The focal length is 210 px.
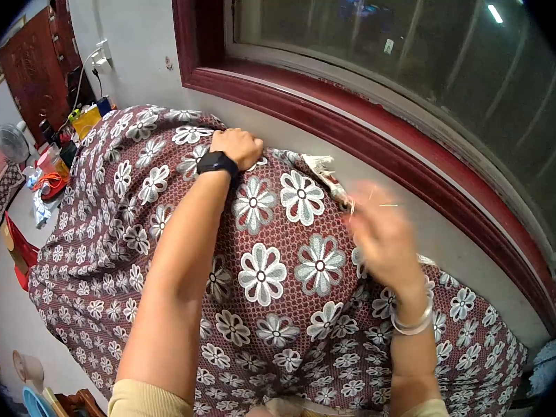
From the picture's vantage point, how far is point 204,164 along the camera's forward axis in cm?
30.7

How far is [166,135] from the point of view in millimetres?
396

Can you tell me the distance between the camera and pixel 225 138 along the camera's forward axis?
36.9cm

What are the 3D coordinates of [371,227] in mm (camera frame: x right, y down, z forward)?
(104, 21, 222)

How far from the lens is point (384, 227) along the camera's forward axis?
0.214 meters

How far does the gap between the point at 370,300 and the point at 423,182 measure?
0.770 ft

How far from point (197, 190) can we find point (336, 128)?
21.9 cm

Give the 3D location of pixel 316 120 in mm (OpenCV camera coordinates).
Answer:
(59, -136, 307)

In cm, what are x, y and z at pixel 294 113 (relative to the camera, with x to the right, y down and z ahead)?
(2.7, -15.4, 32.1)

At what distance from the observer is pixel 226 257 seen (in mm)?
318

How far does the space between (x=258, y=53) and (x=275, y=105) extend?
0.157m

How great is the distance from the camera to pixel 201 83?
1.232ft

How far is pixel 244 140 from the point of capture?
0.364 m

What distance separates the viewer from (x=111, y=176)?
0.417m

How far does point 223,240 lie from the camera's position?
32.2 centimetres

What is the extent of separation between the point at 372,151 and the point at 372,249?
151 millimetres
